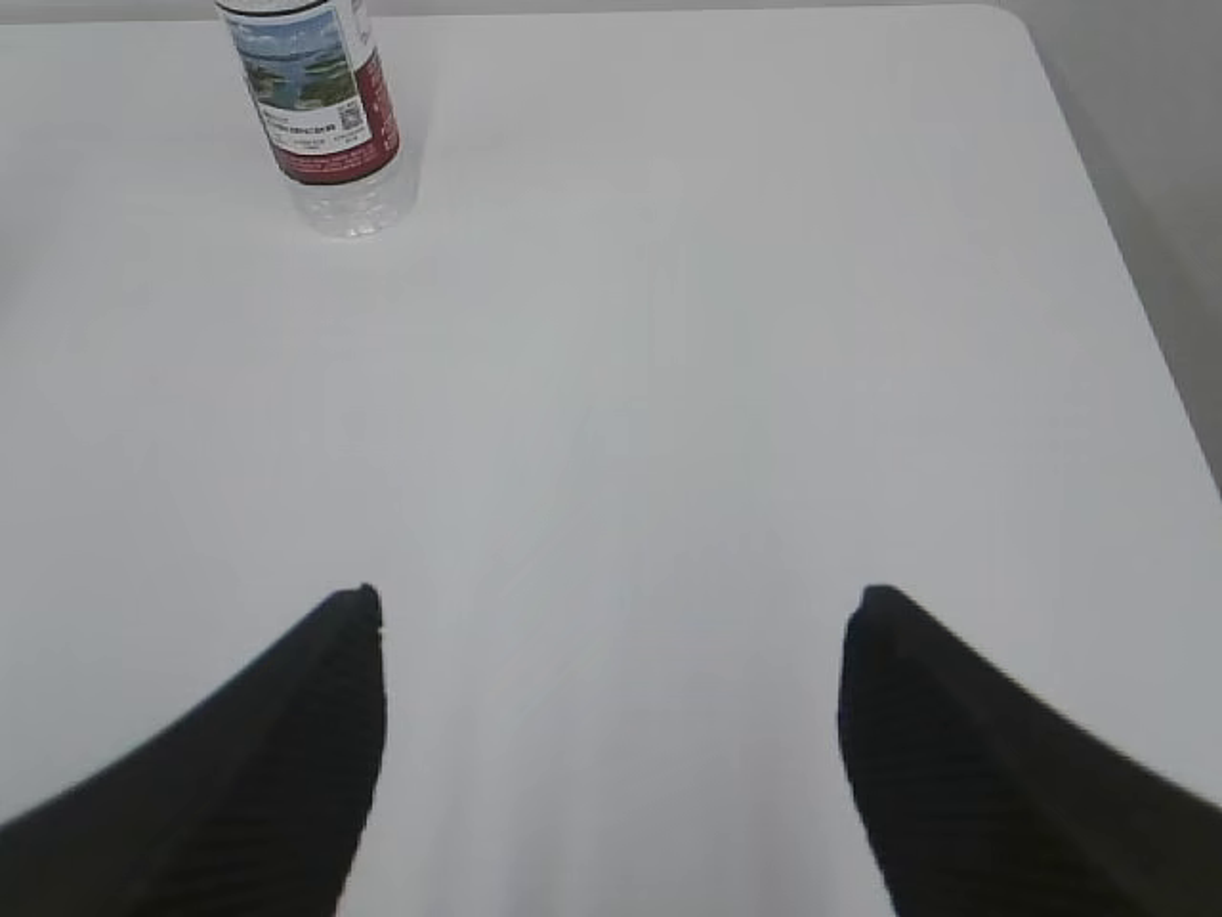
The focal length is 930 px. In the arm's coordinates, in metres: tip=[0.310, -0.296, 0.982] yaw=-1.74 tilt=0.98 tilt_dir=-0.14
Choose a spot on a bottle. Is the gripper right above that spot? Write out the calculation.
Bottle: pixel (308, 52)
Where the gripper would land: (619, 850)
Gap right in the image: about -0.127 m
Gap up in the image: about 0.310 m
Image right, in the arm's axes = (cos(yaw), sin(yaw)) = (cos(-1.74), sin(-1.74)) = (-0.168, -0.986)
Image up, in the arm's axes = (-sin(yaw), cos(yaw)) = (0.986, -0.168)
Move = gap right * image right + gap up * image up = -0.127 * (-0.168, -0.986) + 0.310 * (0.986, -0.168) = (0.327, 0.073) m
New position = tip + move = (0.310, -0.296) + (0.327, 0.073) = (0.637, -0.223) m
Distance to move = sqrt(0.327^2 + 0.073^2) = 0.335 m
Lined up (within 0.02 m)? 0.335 >= 0.02, so no
